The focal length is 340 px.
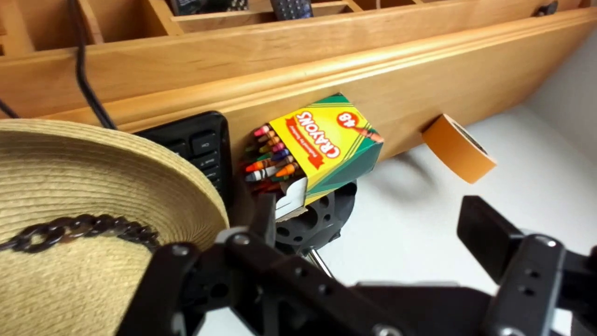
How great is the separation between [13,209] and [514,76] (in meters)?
0.740

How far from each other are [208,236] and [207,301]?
0.241 meters

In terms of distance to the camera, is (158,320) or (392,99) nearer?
(158,320)

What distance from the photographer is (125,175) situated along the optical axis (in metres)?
0.230

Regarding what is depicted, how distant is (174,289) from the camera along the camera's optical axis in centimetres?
9.0

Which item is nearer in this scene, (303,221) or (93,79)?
(93,79)

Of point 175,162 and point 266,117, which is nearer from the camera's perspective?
point 175,162

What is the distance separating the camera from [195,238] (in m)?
0.342

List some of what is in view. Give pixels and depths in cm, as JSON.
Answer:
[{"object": "crayon box", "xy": [322, 144], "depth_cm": 32.0}, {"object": "orange tape roll", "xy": [460, 149], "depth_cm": 54.4}]

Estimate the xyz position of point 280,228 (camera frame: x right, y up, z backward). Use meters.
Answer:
(-0.024, -0.067, -0.389)

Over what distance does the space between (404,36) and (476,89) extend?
0.785 ft

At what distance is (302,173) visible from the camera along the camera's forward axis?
31.2 cm

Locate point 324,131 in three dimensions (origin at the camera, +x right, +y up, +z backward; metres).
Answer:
(0.022, 0.036, -0.329)

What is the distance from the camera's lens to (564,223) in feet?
2.238

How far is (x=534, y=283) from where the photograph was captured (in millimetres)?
87

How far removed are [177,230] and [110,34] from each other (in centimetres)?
28.7

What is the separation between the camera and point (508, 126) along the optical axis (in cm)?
83.2

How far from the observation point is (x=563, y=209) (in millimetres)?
705
